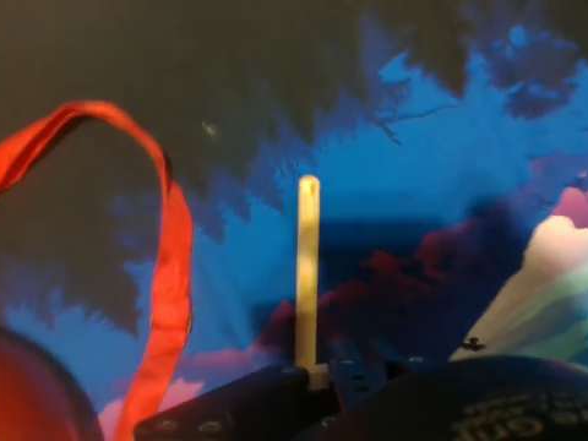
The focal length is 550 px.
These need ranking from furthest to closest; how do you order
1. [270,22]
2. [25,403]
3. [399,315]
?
[399,315] > [270,22] > [25,403]

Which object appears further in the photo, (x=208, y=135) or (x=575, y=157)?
(x=575, y=157)

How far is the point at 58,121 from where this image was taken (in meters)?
0.352

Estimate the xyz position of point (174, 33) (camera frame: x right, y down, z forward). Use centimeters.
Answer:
(-8.0, -12.6, 37.0)

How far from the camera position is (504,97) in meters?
0.394

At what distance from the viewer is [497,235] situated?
40.2 cm

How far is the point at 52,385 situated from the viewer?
0.359m

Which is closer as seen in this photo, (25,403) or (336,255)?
(25,403)

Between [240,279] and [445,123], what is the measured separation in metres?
0.180

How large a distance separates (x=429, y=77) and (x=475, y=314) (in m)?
0.171

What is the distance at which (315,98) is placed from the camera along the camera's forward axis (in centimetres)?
38.2

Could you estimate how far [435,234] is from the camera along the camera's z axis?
0.398 metres

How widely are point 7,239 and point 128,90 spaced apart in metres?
0.131

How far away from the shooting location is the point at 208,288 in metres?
0.386

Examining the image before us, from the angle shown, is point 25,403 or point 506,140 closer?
point 25,403

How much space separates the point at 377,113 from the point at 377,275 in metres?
0.113

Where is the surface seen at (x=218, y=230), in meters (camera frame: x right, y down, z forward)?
(-0.053, 0.007, 0.383)

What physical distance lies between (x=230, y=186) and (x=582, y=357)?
284 mm

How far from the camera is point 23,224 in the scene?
371mm

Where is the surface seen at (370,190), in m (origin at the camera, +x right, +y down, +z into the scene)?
(0.054, -0.021, 0.391)

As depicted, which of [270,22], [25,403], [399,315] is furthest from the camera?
[399,315]

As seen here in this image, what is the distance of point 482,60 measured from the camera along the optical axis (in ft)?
1.283

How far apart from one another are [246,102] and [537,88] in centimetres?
20.2
